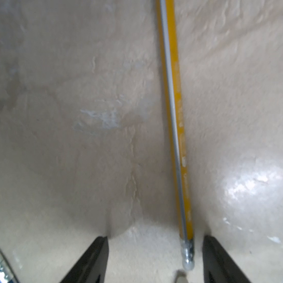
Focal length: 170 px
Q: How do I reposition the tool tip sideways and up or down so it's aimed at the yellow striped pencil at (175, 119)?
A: 0.007 m to the right / 0.066 m up.
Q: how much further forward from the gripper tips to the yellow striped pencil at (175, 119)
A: Roughly 0.009 m.
